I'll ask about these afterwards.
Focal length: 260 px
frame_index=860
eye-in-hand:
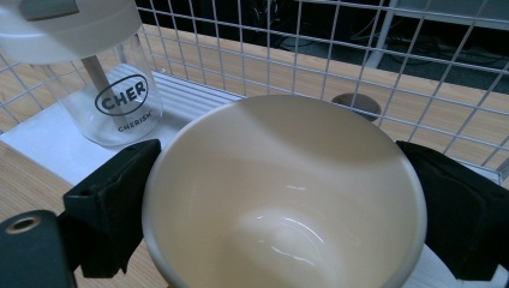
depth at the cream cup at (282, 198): 12.0 cm
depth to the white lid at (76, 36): 14.5 cm
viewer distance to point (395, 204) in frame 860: 8.1 cm
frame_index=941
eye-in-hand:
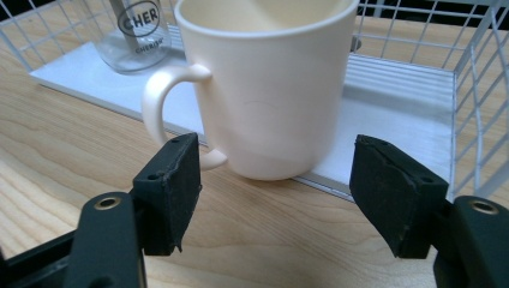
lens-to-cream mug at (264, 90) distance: 11.3 cm
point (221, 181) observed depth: 18.1 cm
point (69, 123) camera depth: 23.9 cm
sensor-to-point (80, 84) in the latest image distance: 25.5 cm
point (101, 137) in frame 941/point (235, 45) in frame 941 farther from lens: point (101, 137) in frame 941
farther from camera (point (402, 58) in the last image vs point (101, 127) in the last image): point (402, 58) in the last image
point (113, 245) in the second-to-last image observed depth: 6.6 cm
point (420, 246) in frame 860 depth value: 6.6 cm
